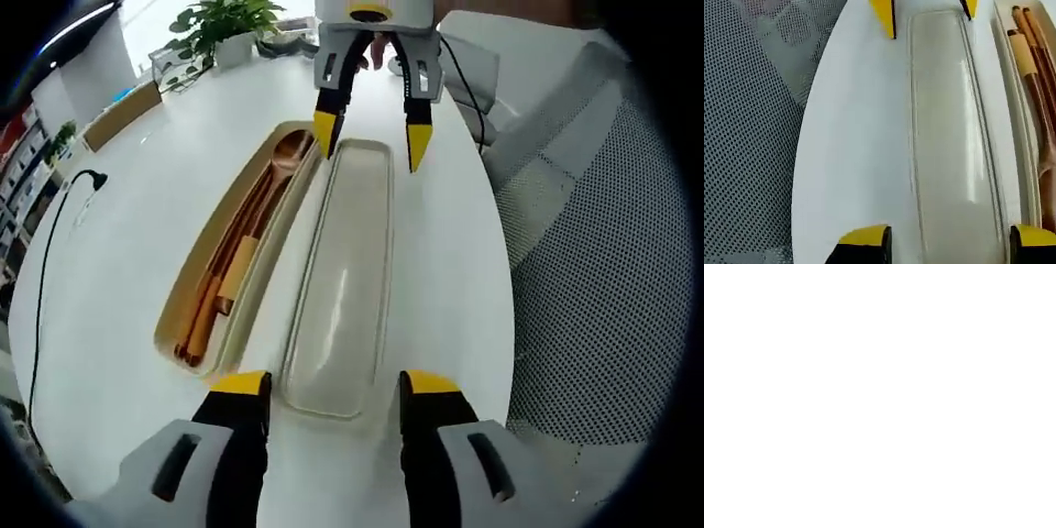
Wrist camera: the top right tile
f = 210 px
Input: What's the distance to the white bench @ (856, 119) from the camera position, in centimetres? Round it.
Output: 17
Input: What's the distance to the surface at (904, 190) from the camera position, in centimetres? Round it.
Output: 14
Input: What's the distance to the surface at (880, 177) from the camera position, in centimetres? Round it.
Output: 15
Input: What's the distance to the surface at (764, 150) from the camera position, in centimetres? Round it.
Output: 19
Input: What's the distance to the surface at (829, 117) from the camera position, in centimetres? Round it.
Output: 18
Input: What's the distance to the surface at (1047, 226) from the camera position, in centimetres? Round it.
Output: 8
